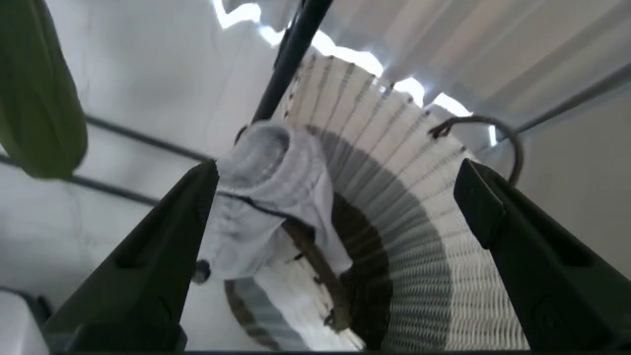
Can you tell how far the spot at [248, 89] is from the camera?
Its depth is about 37.2 inches.
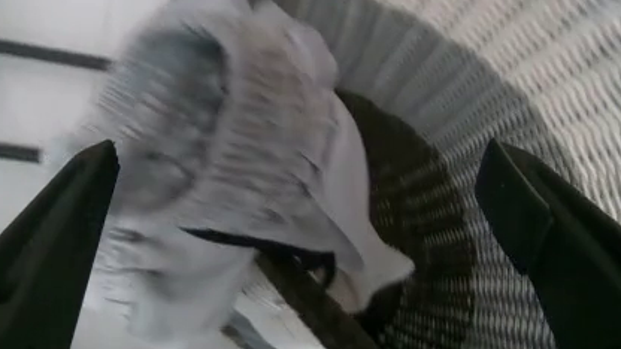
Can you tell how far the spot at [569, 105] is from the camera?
Its depth is about 17.1 inches.
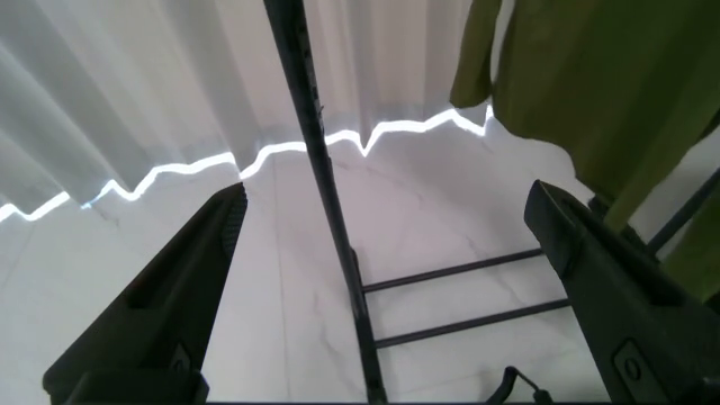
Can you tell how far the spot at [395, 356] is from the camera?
Its depth is about 32.5 inches.
